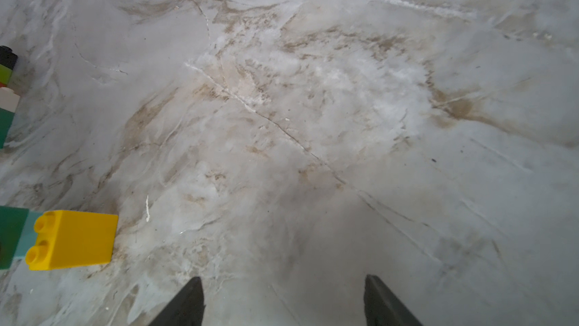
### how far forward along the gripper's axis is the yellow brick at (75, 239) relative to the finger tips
4.3cm

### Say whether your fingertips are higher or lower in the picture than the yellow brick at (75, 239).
Lower

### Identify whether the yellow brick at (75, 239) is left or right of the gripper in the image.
Left

